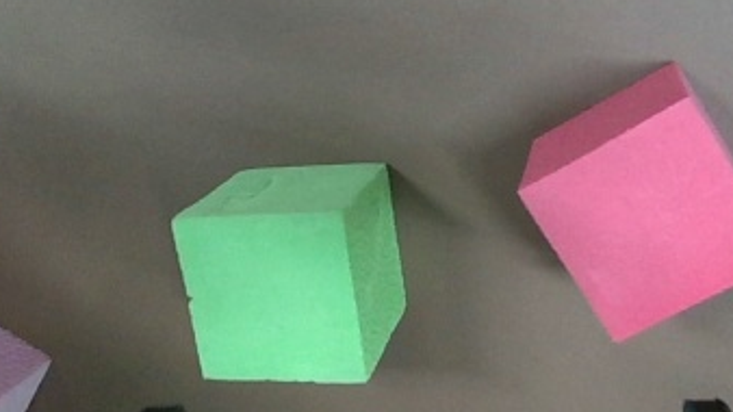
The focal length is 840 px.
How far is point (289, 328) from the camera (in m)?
0.276
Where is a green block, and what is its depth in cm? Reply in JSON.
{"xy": [287, 254], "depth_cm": 27.0}
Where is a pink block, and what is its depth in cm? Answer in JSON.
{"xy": [634, 189], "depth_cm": 25.3}
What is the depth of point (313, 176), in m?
0.311
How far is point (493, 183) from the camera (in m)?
0.320
